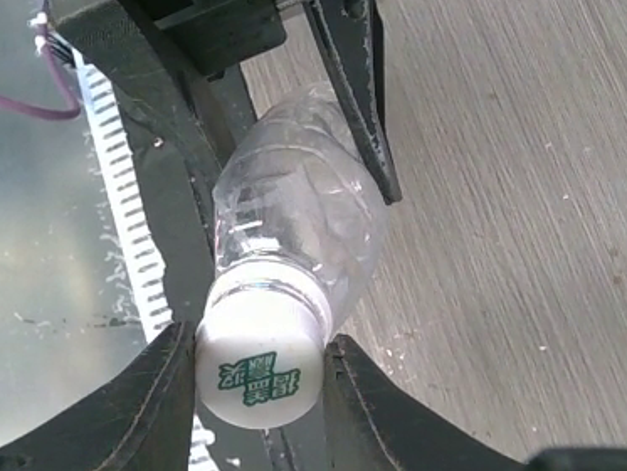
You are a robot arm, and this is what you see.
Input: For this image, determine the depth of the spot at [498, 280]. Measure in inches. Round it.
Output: 17
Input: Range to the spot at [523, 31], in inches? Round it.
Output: 17
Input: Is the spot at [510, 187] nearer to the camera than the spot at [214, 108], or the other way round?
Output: spot at [214, 108]
